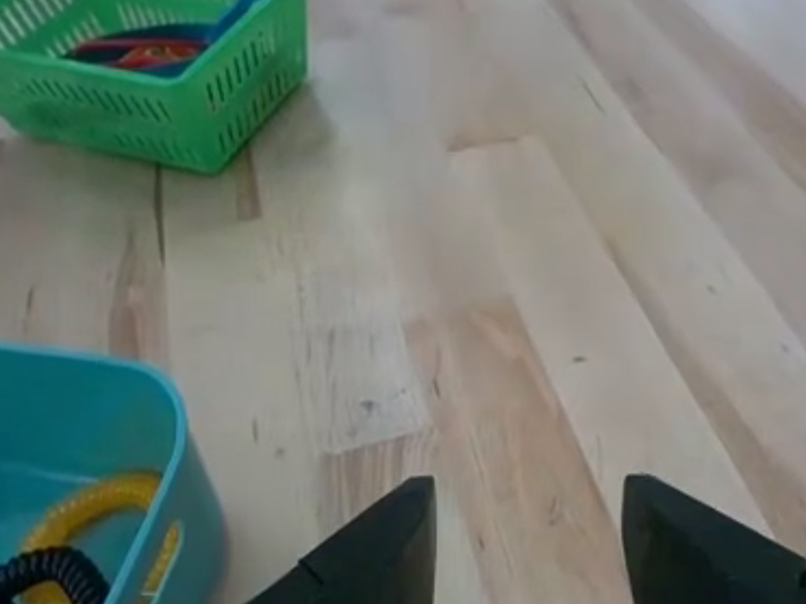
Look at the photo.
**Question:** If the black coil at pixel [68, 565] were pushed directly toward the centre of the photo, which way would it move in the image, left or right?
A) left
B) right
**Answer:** B

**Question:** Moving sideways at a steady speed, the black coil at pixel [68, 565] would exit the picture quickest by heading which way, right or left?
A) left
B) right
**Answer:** A

